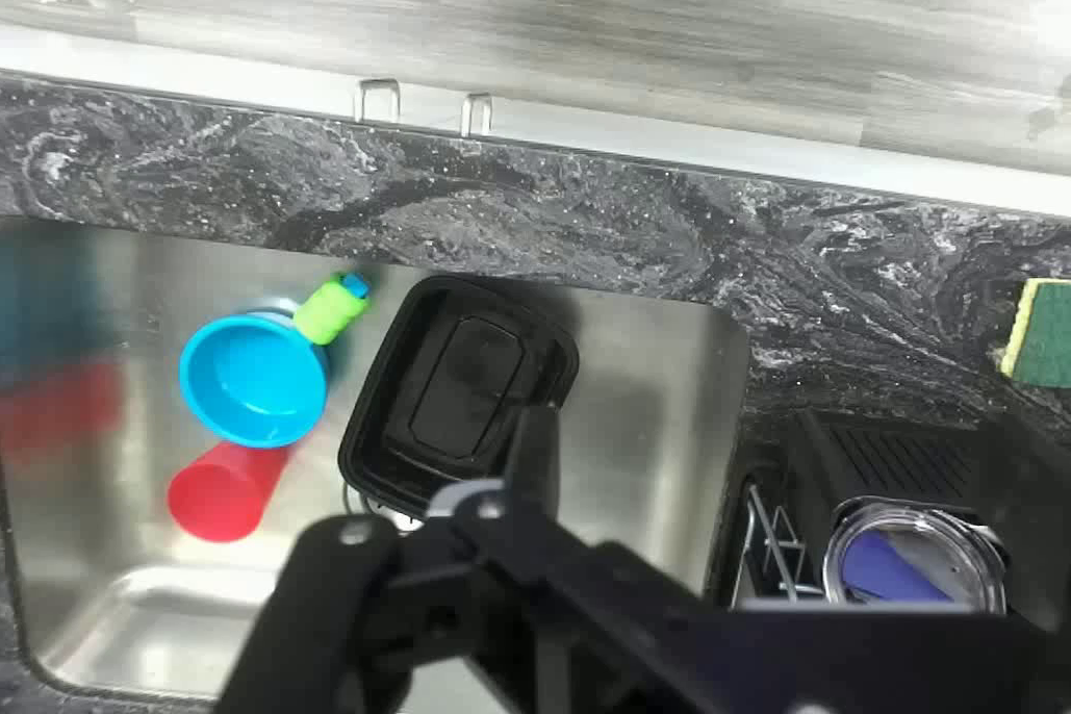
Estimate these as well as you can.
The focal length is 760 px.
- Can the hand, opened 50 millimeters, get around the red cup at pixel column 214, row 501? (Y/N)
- N
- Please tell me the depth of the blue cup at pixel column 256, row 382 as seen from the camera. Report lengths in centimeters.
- 66.6 centimeters
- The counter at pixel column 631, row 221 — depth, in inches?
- 19.3 inches
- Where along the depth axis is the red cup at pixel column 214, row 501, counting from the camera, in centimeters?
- 63.4 centimeters
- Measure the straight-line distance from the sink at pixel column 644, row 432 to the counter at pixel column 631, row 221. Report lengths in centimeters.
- 26.5 centimeters
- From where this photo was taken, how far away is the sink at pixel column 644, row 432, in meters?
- 0.701 meters
